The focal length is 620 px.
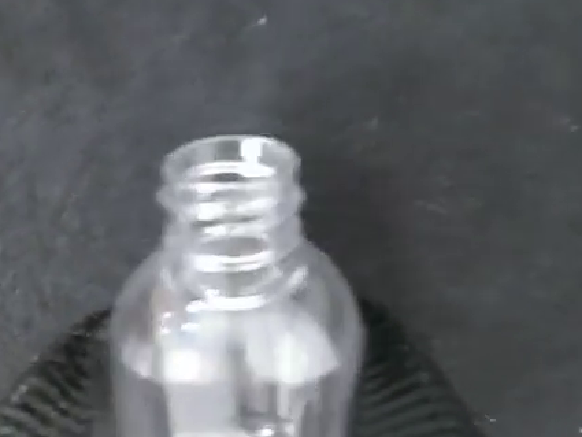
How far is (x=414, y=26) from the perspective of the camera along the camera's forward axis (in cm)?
9.5

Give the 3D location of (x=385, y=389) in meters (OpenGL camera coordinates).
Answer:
(0.015, -0.028, -0.102)

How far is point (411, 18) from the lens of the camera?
3.73 inches

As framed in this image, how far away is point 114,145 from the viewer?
107mm

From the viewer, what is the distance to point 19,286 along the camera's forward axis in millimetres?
124

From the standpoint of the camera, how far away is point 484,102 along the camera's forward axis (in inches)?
3.95

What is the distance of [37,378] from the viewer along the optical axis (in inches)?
3.89

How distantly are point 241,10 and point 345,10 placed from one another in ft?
0.051

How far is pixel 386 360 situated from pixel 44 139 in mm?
71

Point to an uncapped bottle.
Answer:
[232,244]

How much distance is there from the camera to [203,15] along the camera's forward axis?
0.096 meters

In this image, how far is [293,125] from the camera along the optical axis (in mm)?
104

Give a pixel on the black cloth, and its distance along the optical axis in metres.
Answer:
[511, 80], 0.099 metres

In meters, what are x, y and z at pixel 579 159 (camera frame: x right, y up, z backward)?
(0.045, 0.009, -0.104)

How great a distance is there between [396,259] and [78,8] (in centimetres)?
6.9

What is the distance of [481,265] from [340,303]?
2.6cm
